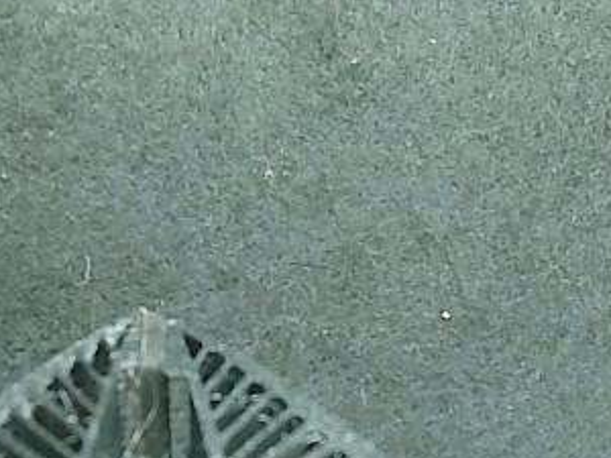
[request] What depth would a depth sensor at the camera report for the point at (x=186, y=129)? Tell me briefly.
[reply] Somewhere near 16.7 centimetres.
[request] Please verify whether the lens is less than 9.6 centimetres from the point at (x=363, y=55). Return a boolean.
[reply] false
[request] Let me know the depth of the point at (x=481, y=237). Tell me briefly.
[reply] The depth is 17.8 centimetres.
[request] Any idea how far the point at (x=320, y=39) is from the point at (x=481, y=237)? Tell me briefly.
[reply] roughly 4.8 centimetres
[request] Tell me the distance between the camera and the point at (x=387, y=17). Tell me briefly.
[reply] Maybe 18.2 centimetres.
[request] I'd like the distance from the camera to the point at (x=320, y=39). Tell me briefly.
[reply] About 17.7 centimetres from the camera.
